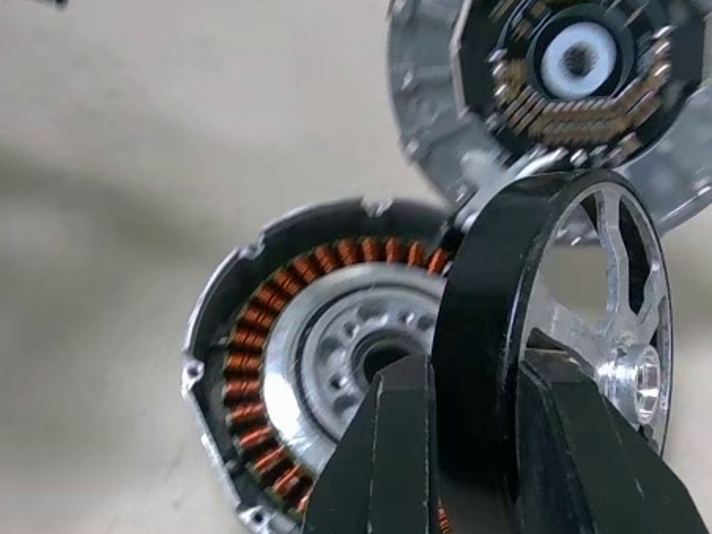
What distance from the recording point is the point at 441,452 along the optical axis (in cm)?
8.9

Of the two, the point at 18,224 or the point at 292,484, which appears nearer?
the point at 292,484

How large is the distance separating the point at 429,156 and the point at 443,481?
8.2 centimetres

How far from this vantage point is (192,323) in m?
0.15

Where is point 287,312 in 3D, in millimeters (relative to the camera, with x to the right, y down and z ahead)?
(-17, 12, 156)

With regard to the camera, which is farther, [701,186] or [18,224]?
[18,224]

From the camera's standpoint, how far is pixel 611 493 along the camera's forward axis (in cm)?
6.2

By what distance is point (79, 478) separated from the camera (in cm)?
14.5

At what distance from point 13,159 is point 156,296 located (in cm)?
6.1

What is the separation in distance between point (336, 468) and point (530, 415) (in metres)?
0.03

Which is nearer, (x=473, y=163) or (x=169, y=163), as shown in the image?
(x=473, y=163)

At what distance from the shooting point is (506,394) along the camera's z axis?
84mm

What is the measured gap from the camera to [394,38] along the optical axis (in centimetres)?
14.2

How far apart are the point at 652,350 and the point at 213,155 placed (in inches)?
5.43

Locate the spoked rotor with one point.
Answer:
(566, 322)

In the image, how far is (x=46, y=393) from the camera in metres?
0.15

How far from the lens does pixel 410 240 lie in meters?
0.16

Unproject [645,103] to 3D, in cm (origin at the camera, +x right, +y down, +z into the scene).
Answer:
(6.2, -3.5, 13.1)
